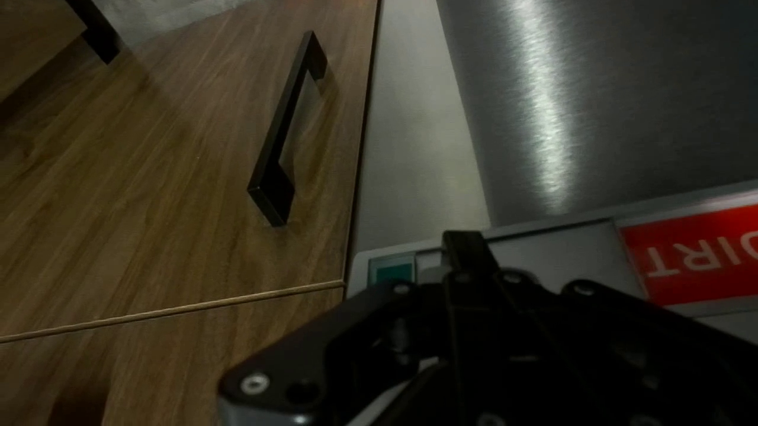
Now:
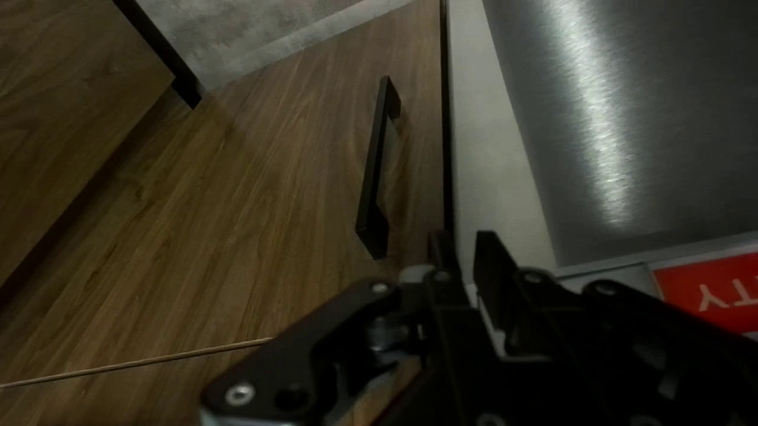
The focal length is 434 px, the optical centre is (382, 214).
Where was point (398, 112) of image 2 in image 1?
[322, 72]
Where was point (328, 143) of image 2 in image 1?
[244, 103]
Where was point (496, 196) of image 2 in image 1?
[408, 158]
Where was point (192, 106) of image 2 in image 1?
[106, 61]
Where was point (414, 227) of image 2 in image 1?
[321, 192]
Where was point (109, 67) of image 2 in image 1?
out of view
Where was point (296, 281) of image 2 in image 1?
[183, 250]
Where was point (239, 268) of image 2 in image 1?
[122, 234]
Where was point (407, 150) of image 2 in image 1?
[326, 112]
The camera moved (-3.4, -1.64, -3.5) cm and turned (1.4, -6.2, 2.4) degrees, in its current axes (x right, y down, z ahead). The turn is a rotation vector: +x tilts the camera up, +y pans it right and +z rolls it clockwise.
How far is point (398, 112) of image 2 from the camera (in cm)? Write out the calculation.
Same point in image 1: (322, 72)
Lens distortion: small
Corrected for the turn = (322, 72) rotated by (-1.4, 6.2, -2.4) degrees = (364, 87)
Shift in x = 364 - 398 = -34 px
Pixels from centre = 364 - 382 = -18 px
Depth = (focal length * move right - pixels from centre * move ahead) / shift = (434 * (-3.4) - (-18) * (-3.5)) / (-34) = (-1475.6 - 63) / (-34) = -1538.6 / (-34) = 45.3 cm
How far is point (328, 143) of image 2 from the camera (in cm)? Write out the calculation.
Same point in image 1: (244, 103)
Lens distortion: small
Corrected for the turn = (244, 103) rotated by (-1.4, 6.2, -2.4) degrees = (291, 122)
Shift in x = 291 - 328 = -37 px
Pixels from centre = 291 - 382 = -91 px
Depth = (focal length * move right - pixels from centre * move ahead) / shift = (434 * (-3.4) - (-91) * (-3.5)) / (-37) = (-1475.6 - 318.5) / (-37) = -1794.1 / (-37) = 48.5 cm
